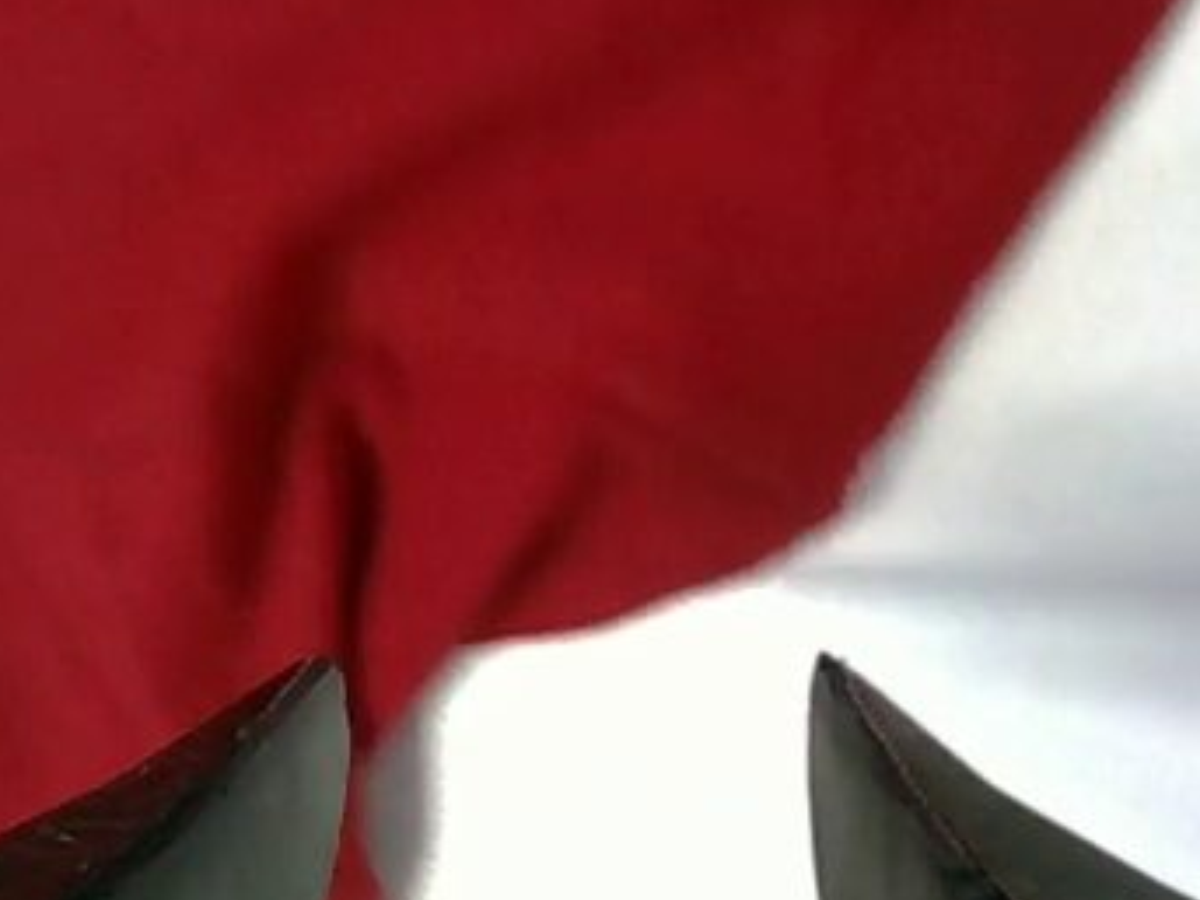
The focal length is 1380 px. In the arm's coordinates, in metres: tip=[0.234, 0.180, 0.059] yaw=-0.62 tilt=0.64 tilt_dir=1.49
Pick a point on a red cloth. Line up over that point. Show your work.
Red cloth: pixel (152, 197)
Where the gripper would land: (706, 555)
Offset right in the picture ~ -0.085 m
Offset up in the picture ~ 0.046 m
Picture right, in the arm's axes = (cos(yaw), sin(yaw)) = (cos(-0.62), sin(-0.62)) = (0.814, -0.581)
Picture up, in the arm's axes = (-sin(yaw), cos(yaw)) = (0.581, 0.814)
Move = offset right * picture right + offset up * picture up = -0.085 * (0.814, -0.581) + 0.046 * (0.581, 0.814) = (-0.042, 0.087) m
Goal = tip + move = (0.234, 0.180) + (-0.042, 0.087) = (0.192, 0.267) m
Distance to move = sqrt((-0.042)**2 + 0.087**2) = 0.097 m
Lined up already (within 0.02 m)? 0.097 >= 0.02, so no
